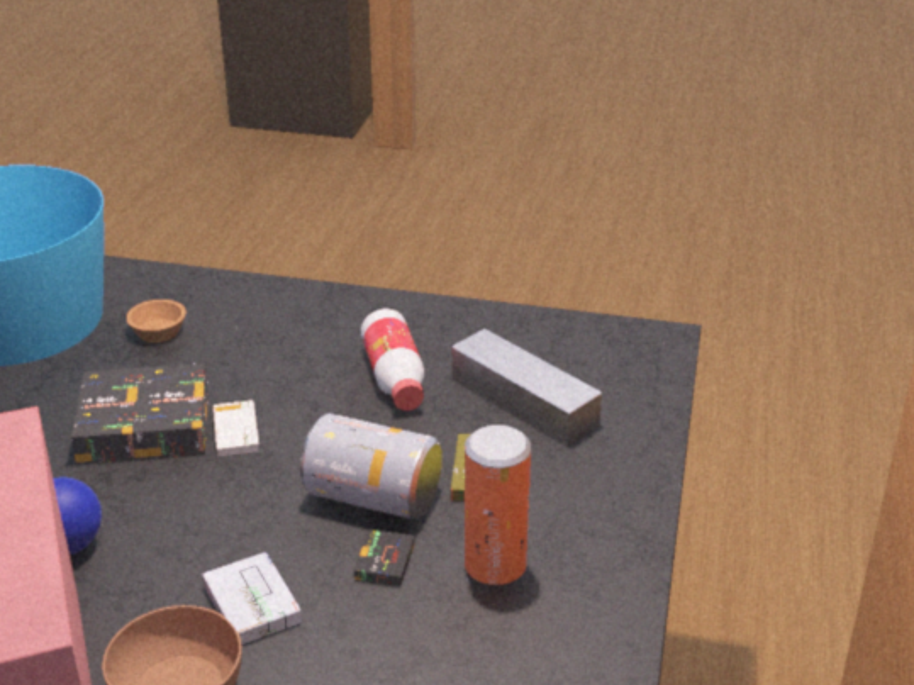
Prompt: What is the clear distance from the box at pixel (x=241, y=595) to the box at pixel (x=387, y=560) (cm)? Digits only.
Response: 6

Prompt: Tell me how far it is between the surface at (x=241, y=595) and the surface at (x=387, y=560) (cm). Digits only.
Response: 13

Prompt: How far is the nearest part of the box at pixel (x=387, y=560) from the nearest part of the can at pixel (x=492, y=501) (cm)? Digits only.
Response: 5

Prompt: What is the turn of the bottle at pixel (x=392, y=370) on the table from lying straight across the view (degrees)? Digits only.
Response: 76

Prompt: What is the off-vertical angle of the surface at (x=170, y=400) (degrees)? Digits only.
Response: 90

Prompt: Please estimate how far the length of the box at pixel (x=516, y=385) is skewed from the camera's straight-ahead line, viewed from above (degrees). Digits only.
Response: 44

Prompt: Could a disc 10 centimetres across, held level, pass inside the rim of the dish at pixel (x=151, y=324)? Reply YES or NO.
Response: NO.

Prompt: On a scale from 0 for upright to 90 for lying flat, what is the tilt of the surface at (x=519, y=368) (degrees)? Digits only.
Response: 90

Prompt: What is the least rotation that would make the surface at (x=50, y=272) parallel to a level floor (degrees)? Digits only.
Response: 83

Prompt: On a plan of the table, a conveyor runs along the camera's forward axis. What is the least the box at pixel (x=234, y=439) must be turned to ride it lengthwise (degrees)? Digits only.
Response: 12

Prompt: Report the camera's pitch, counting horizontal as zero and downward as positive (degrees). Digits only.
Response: 33

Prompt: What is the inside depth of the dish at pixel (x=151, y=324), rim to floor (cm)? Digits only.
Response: 2

